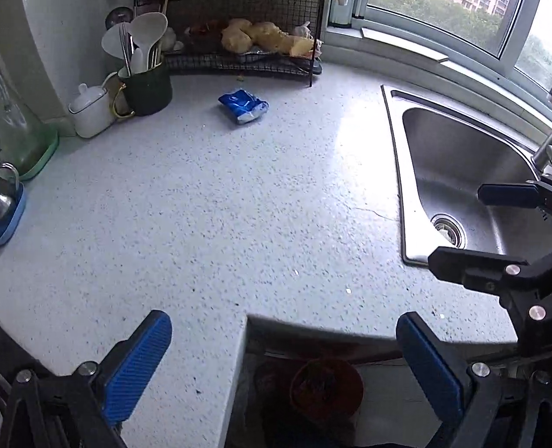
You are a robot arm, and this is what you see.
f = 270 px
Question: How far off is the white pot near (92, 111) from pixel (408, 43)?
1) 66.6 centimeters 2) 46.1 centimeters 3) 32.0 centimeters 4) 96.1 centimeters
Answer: 1) 66.6 centimeters

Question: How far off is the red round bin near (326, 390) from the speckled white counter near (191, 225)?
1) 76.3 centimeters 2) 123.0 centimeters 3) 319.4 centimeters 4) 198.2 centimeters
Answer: 1) 76.3 centimeters

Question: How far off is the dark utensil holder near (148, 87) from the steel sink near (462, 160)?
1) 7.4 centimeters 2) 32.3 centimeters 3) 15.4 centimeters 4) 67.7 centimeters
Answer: 4) 67.7 centimeters

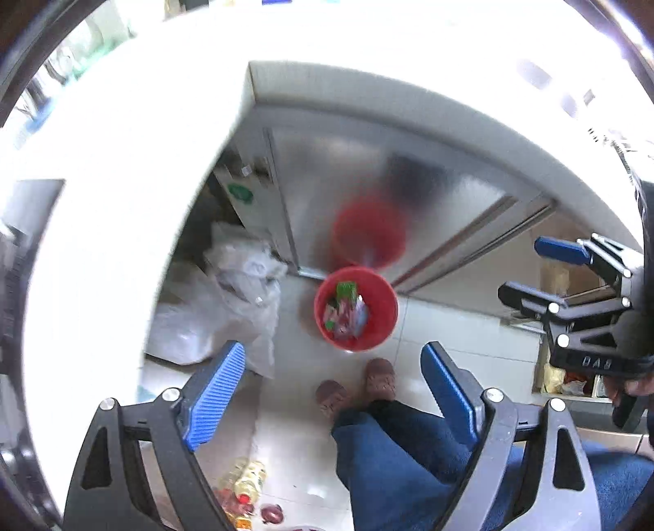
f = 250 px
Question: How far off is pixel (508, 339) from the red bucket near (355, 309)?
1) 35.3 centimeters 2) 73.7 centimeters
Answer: 2) 73.7 centimeters

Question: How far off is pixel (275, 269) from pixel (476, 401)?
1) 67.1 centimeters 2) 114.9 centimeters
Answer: 1) 67.1 centimeters

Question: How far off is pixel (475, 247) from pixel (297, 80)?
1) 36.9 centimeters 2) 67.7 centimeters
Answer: 1) 36.9 centimeters

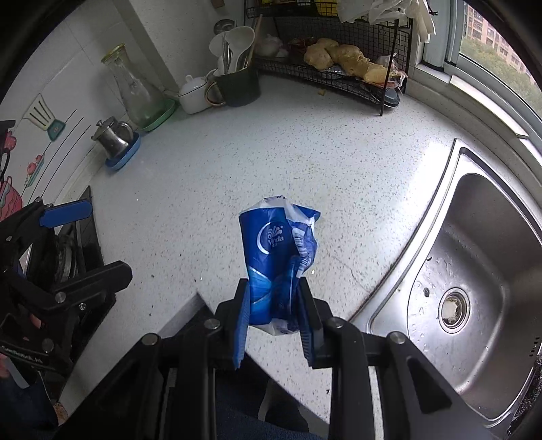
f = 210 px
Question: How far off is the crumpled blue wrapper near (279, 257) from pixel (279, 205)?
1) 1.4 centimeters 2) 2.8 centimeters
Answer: 2) 2.8 centimeters

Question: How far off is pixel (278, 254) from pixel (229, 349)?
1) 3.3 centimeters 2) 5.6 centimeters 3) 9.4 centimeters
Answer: 2) 5.6 centimeters

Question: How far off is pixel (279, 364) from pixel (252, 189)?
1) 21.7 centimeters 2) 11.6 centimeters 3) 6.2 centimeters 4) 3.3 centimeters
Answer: 1) 21.7 centimeters

